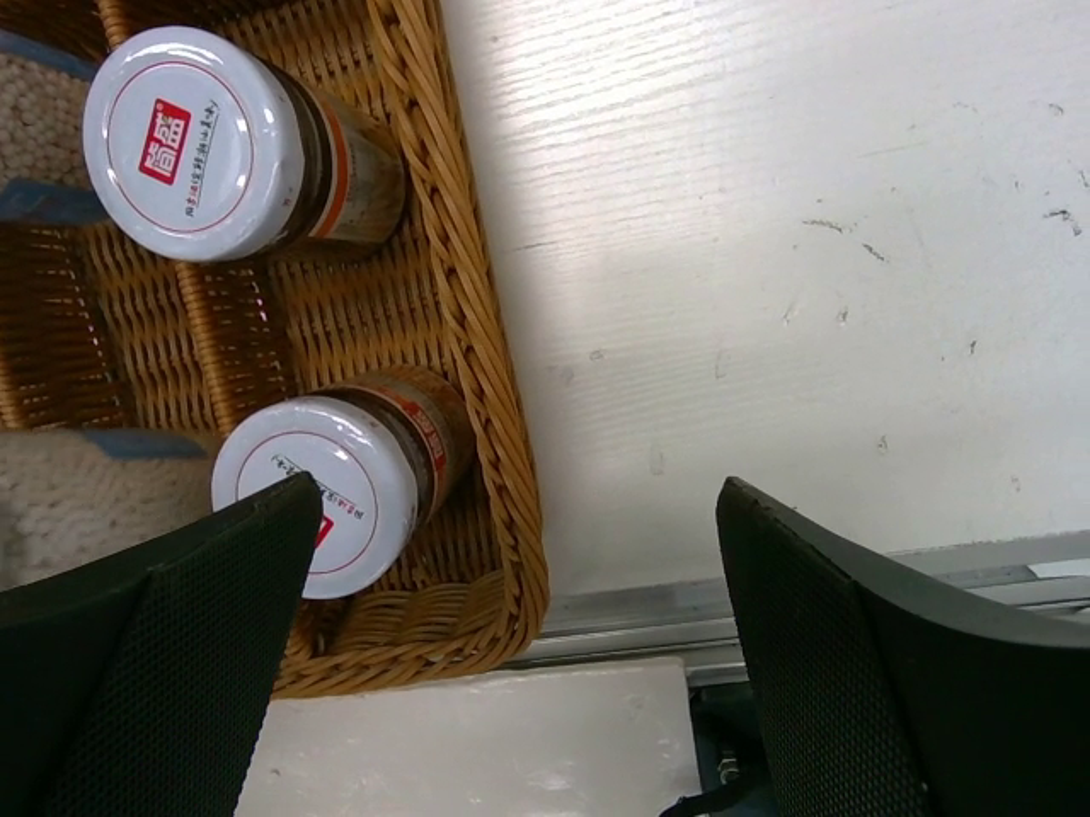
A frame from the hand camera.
Width across the jar at pixel (222, 160), please. Use millimetres. Leave out the unit. 58
please estimate depth for the wicker tray
Use millimetres. Leave out the unit. 298
Can you tell how far the jar at pixel (222, 160) is from the camera? Use millimetres. Leave out the unit. 179
